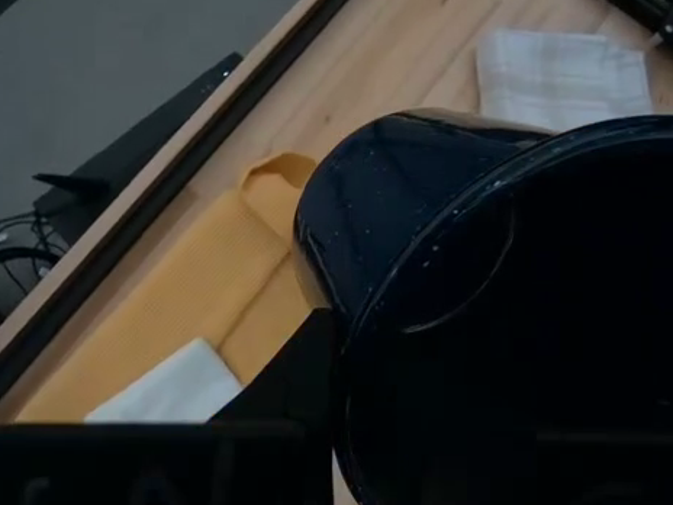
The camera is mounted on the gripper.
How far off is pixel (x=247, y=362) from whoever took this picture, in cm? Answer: approximately 40.8 centimetres
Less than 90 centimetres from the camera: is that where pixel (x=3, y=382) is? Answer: yes
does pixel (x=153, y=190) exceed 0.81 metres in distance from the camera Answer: no
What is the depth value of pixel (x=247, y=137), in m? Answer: approximately 0.461 metres
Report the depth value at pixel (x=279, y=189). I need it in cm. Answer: approximately 41.9 centimetres
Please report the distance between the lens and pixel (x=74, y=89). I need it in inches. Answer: approximately 51.1 inches
